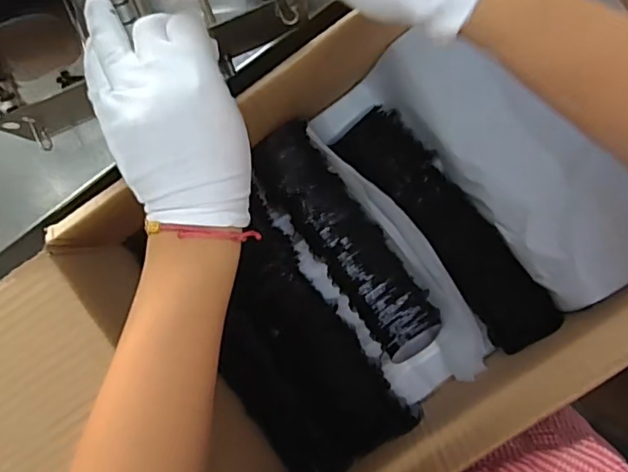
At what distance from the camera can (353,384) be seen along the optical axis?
477 mm

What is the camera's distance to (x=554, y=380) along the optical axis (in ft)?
1.244

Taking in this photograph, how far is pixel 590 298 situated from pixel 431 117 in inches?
7.64

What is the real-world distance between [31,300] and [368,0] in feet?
0.920

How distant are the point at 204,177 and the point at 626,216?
331mm

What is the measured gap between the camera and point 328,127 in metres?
0.527

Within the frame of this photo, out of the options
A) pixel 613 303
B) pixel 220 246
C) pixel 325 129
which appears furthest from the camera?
pixel 325 129

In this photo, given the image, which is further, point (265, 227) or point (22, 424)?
point (265, 227)

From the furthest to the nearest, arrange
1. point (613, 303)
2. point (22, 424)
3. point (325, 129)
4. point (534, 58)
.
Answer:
point (325, 129) → point (613, 303) → point (22, 424) → point (534, 58)

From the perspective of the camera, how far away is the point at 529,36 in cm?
27.5

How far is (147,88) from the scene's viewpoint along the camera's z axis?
0.302 metres

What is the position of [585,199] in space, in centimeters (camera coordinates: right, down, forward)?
(21.5, -2.9, 44.2)

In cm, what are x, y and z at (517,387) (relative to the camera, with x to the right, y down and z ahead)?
(14.6, 10.9, 39.9)

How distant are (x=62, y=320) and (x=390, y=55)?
326 mm

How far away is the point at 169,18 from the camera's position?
0.315m

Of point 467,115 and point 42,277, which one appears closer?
point 42,277

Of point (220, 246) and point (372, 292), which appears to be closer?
point (220, 246)

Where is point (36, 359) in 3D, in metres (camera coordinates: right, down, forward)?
(-0.181, 0.081, 0.362)

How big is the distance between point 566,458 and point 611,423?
0.689 metres

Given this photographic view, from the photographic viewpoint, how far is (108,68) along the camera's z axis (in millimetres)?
318

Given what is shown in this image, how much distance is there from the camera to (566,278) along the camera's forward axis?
1.473 feet

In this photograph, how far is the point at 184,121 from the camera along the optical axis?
30.3 cm

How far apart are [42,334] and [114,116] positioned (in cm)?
15.8
